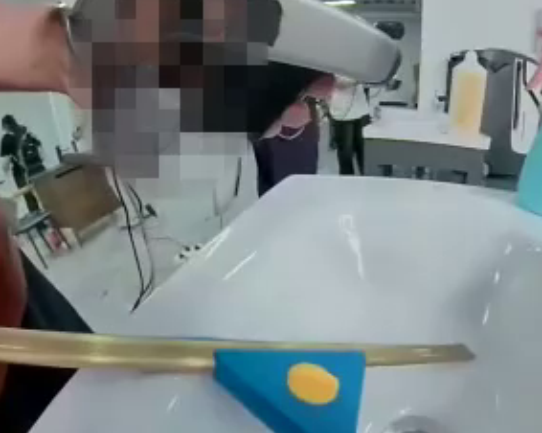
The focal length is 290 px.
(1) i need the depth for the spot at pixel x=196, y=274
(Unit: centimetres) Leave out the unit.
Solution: 23.4
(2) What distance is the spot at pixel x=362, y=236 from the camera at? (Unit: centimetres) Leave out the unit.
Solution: 30.0
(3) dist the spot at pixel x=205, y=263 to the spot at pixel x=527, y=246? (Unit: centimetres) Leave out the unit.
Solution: 30.7
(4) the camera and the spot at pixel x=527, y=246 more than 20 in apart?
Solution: no
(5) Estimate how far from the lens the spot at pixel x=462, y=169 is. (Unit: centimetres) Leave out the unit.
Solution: 86.9
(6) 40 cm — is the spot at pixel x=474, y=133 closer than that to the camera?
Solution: no
